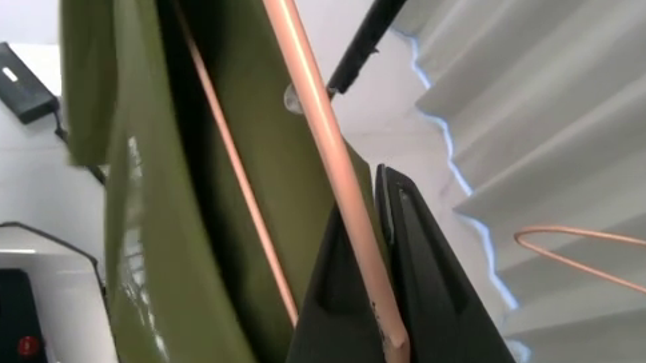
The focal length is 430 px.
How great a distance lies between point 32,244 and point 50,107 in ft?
1.49

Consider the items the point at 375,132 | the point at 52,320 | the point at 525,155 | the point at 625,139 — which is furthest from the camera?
the point at 375,132

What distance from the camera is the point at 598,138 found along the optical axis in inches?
39.98

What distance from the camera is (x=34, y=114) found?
1056 mm

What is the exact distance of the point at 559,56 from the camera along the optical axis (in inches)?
44.11

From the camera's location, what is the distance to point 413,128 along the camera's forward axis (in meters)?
1.52

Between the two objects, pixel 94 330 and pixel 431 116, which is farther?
pixel 431 116

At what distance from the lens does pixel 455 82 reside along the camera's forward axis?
4.682ft

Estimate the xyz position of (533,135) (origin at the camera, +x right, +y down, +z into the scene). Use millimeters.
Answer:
(604, -132, 1219)

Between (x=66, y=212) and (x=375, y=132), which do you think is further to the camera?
(x=375, y=132)

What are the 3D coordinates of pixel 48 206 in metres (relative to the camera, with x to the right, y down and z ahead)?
(-0.637, 0.058, 1.014)

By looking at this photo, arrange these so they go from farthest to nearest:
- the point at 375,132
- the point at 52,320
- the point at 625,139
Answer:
the point at 375,132, the point at 625,139, the point at 52,320

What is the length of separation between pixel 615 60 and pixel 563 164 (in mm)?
274

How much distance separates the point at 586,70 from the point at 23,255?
1.27m

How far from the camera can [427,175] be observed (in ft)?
4.79

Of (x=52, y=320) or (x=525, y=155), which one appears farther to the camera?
(x=525, y=155)

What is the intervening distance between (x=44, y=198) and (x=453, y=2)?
135.2 centimetres

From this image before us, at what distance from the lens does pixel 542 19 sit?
1.16 metres

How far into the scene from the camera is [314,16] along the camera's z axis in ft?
5.21

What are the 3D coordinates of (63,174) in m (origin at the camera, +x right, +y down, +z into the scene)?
(-0.626, -0.017, 1.055)

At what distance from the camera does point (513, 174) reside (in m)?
1.24

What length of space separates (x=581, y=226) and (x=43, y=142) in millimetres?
1368

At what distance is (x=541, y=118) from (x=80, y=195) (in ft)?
4.00
